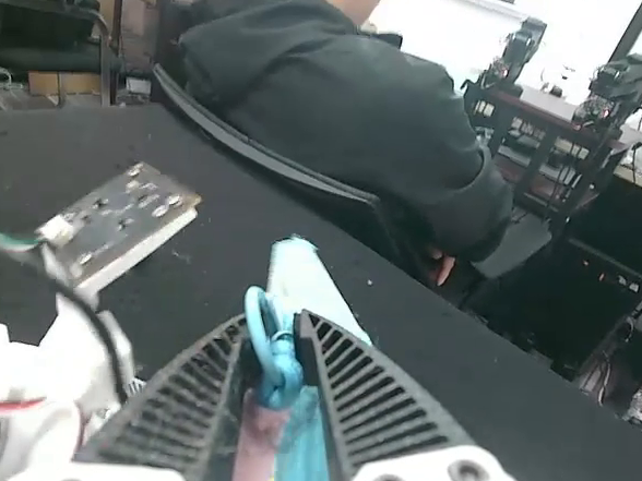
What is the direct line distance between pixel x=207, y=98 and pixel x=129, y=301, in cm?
38.4 centimeters.
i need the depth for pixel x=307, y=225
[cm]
52.8 centimeters.
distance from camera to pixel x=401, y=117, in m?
0.583 meters.
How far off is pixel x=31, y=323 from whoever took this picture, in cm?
33.1 centimeters.
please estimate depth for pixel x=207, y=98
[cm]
67.6 centimeters.
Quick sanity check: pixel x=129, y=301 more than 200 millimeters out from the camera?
Yes.
